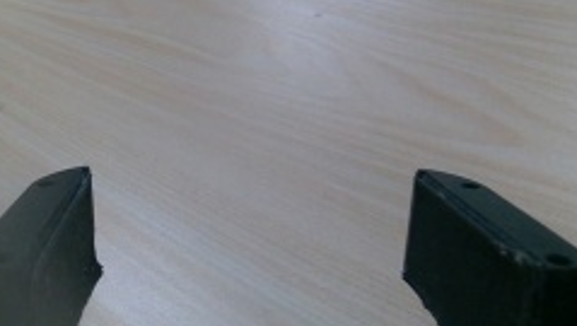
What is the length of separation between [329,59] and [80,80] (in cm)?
11.8

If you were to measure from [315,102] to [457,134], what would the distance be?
5.5 cm

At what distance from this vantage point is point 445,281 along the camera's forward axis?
0.305ft

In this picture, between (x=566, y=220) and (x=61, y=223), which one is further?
(x=566, y=220)

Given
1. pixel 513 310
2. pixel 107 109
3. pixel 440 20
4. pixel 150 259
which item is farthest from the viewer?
pixel 440 20

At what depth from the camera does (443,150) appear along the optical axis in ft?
0.655

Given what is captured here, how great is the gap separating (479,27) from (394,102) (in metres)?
0.062

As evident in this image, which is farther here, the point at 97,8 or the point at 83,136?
the point at 97,8

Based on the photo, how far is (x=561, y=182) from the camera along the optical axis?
0.616 feet

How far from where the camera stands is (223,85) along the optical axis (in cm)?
23.4

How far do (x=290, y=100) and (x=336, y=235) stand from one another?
70 mm

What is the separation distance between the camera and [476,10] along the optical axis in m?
0.257

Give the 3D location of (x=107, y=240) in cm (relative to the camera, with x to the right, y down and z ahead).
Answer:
(-6.4, 2.8, 17.9)

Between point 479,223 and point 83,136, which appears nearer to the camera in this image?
point 479,223

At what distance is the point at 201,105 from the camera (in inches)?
8.88

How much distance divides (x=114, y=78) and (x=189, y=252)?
11.0cm

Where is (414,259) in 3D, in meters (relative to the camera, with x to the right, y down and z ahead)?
(0.023, 0.018, 0.105)

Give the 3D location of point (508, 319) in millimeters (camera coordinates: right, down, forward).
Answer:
(29, 21, 77)

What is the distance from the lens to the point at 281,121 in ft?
0.707

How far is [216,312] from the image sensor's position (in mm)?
159

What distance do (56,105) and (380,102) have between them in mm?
144

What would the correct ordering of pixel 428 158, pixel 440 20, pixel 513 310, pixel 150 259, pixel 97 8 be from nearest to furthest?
1. pixel 513 310
2. pixel 150 259
3. pixel 428 158
4. pixel 440 20
5. pixel 97 8

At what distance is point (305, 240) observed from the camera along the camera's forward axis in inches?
6.95
